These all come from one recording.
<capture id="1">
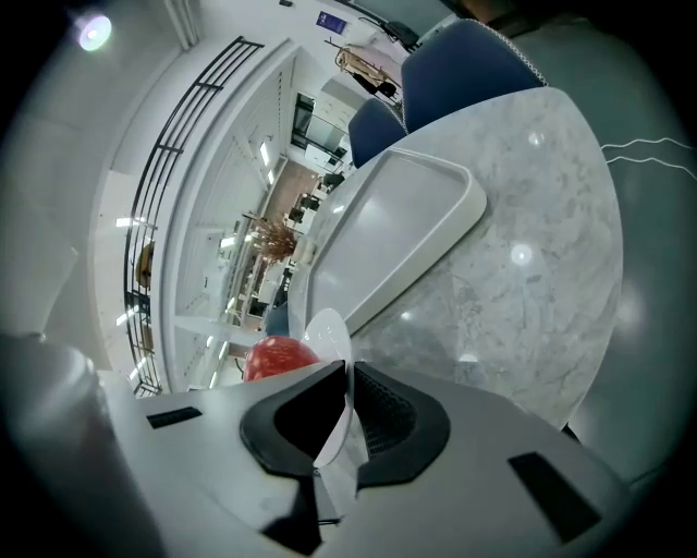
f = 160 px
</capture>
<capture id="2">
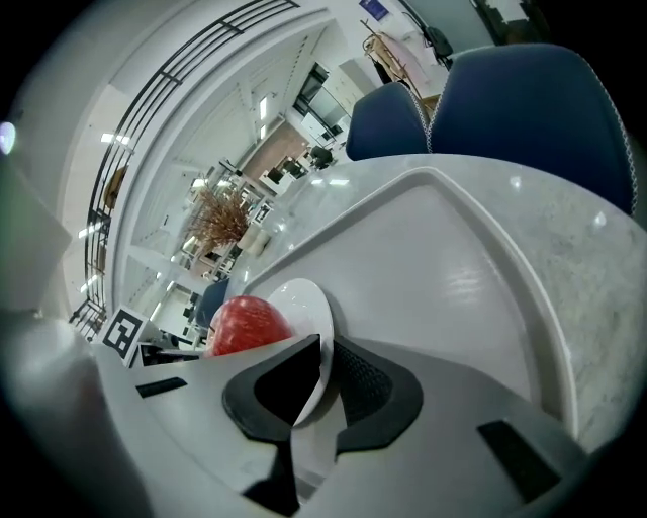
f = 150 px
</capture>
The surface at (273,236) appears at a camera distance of 0.487 metres.
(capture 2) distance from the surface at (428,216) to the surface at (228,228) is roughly 0.492 metres
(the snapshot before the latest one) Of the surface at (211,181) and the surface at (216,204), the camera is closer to the surface at (211,181).
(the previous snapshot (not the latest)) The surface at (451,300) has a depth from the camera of 0.133 metres.
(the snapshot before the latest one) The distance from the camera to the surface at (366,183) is 0.323 metres.
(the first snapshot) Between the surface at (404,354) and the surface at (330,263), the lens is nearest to the surface at (404,354).
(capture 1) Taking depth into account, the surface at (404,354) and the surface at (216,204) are 4.303 metres apart.
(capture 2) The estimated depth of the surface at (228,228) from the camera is 0.418 metres.
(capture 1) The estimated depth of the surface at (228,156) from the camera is 2.292 metres.
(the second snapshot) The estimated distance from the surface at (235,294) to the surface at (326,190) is 0.462 metres.
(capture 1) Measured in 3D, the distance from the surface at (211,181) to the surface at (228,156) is 0.624 metres.
